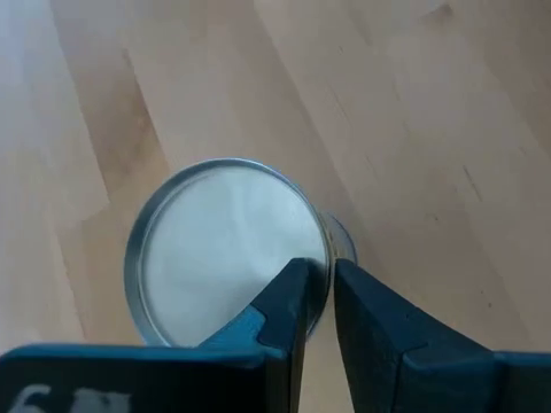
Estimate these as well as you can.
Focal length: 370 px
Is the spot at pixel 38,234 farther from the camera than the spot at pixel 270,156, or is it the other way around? the spot at pixel 38,234
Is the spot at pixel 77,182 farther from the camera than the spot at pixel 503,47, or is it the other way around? the spot at pixel 77,182
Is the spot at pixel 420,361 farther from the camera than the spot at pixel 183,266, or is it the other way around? the spot at pixel 183,266
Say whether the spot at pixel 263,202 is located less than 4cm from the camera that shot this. no
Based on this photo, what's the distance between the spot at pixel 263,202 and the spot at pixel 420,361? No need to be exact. 6cm
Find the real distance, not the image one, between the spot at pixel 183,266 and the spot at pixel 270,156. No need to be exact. 11cm
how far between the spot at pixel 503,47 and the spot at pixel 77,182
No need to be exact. 26cm
